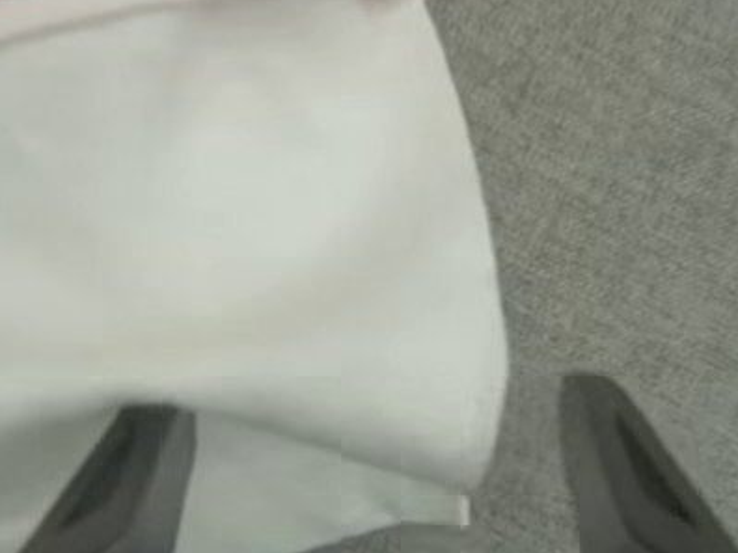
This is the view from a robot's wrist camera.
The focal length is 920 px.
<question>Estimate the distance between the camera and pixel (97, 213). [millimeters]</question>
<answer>92</answer>
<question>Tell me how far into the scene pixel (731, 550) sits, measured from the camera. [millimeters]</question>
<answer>80</answer>
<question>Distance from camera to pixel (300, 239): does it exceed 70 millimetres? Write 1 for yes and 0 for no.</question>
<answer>1</answer>
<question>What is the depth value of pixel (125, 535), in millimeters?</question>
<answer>80</answer>
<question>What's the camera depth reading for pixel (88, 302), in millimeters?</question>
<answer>93</answer>
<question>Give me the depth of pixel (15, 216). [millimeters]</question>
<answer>91</answer>
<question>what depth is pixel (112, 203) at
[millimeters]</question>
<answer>92</answer>
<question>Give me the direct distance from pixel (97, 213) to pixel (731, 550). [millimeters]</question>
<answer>68</answer>
